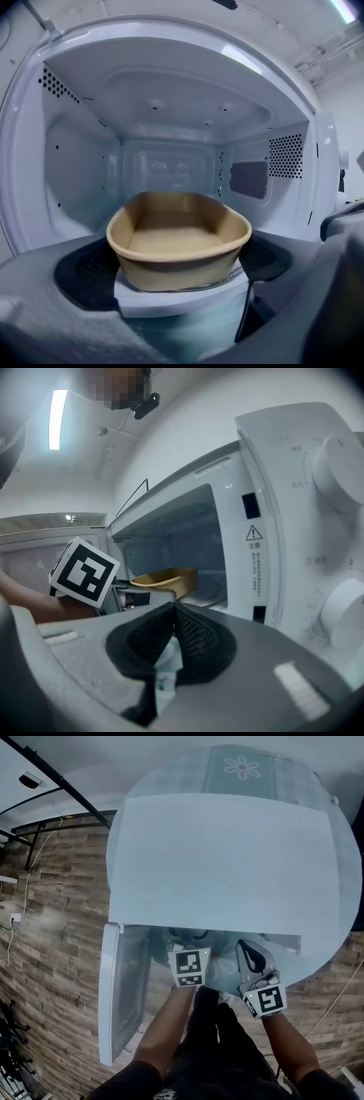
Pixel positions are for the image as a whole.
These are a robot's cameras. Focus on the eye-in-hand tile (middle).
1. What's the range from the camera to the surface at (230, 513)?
9.6 centimeters
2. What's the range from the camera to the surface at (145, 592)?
14.9 centimeters
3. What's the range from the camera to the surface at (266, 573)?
8.2 centimeters
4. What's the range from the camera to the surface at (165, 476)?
107.1 centimeters
